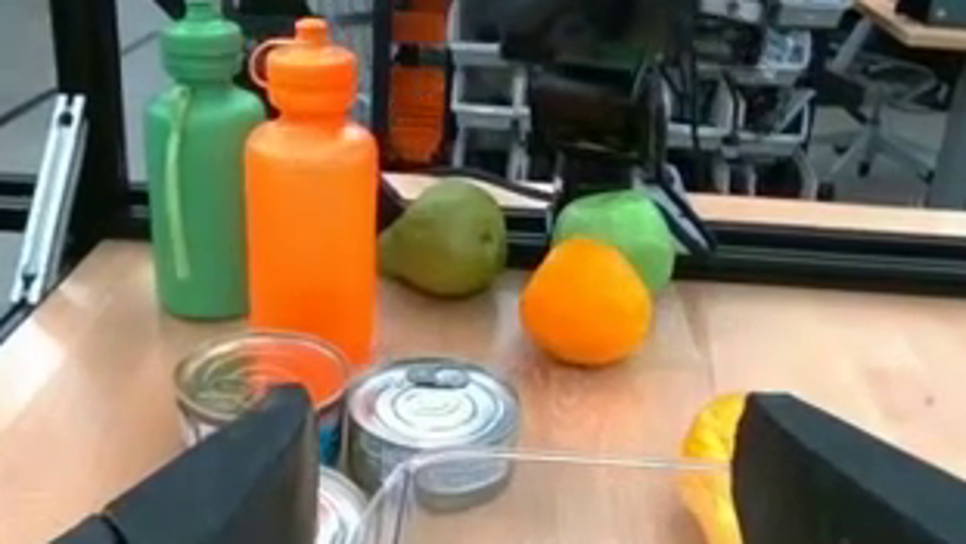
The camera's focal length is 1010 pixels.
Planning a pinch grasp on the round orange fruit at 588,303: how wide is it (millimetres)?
71
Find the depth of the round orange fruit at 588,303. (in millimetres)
569
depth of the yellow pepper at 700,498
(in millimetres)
440
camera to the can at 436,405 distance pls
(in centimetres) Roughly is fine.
49
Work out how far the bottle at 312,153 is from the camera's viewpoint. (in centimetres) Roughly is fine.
53
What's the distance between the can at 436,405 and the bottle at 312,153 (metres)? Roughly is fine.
0.15
